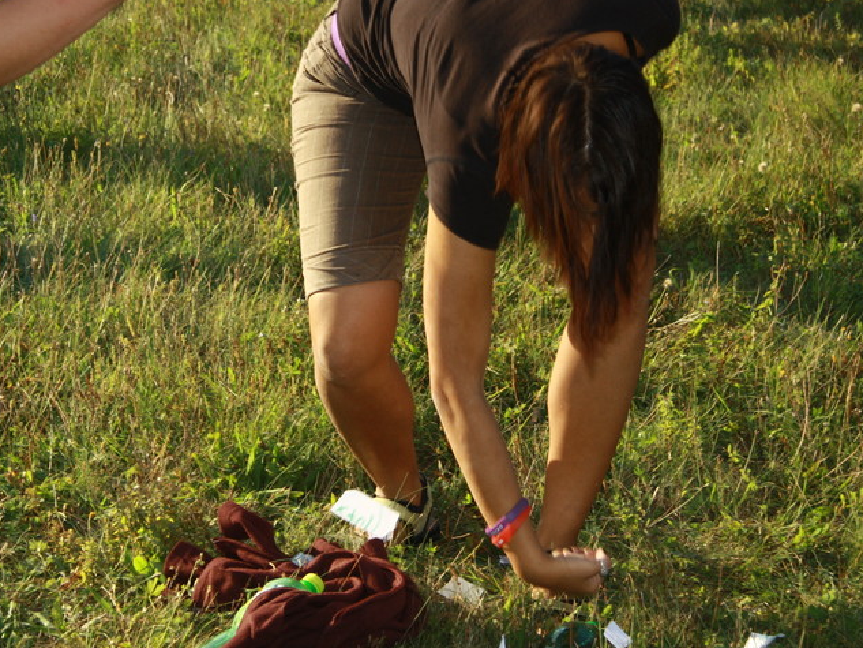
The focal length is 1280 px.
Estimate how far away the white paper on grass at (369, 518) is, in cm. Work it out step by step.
Opposite edges: (337, 498), (393, 534)
True size ≈ 15.7 cm
Apparent size = √((393 - 337)² + (534 - 498)²) = 67 px
Distance from the camera = focal length × true size / apparent size = 1280 × 15.7 / 67 = 299.9 cm
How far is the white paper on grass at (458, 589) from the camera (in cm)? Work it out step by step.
Opposite edges: (444, 585), (482, 601)
True size ≈ 9.2 cm
Apparent size = √((482 - 444)² + (601 - 585)²) = 41 px
Distance from the camera = focal length × true size / apparent size = 1280 × 9.2 / 41 = 287.2 cm
